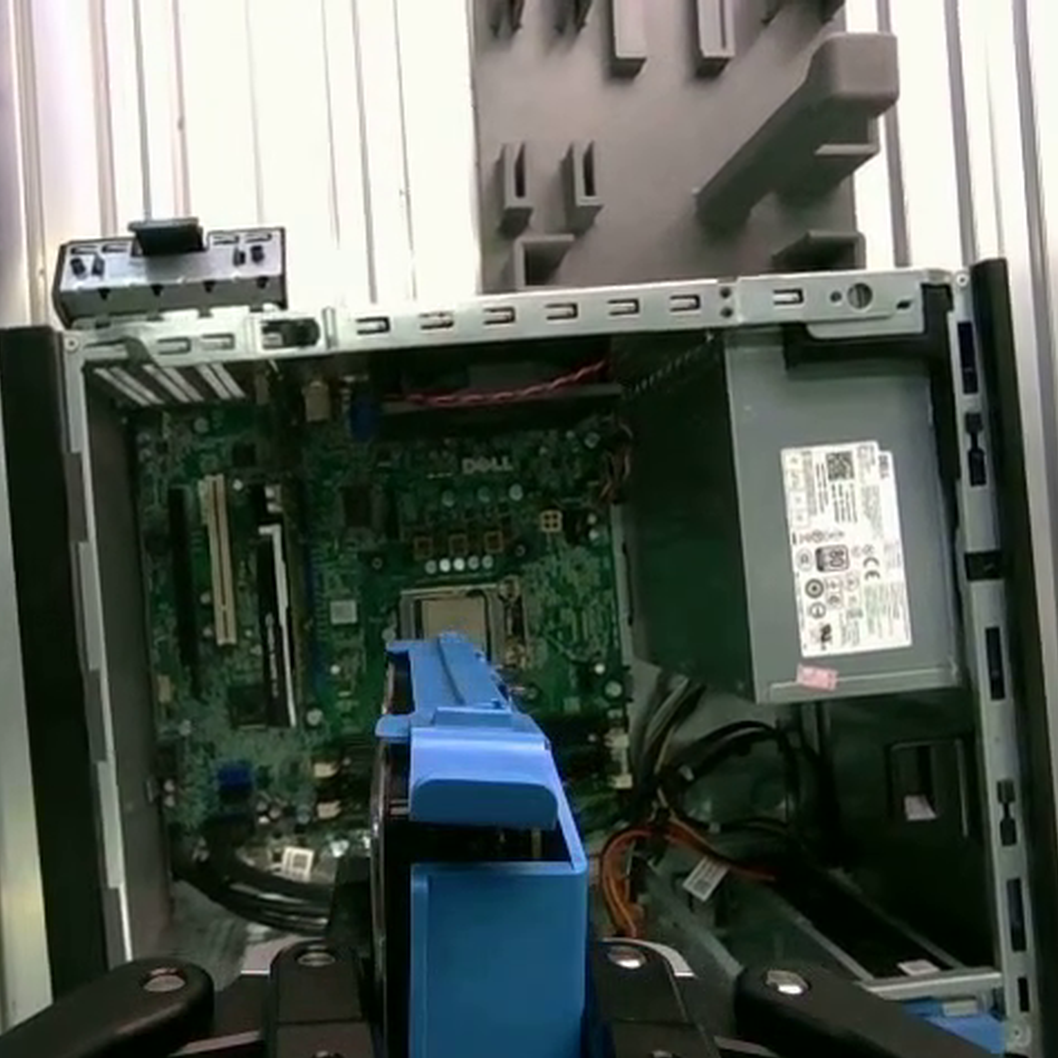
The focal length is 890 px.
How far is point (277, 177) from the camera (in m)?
0.48
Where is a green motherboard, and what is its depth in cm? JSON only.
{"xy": [315, 556], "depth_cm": 45.6}
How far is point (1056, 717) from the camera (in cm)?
49.3
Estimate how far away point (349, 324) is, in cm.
30.4
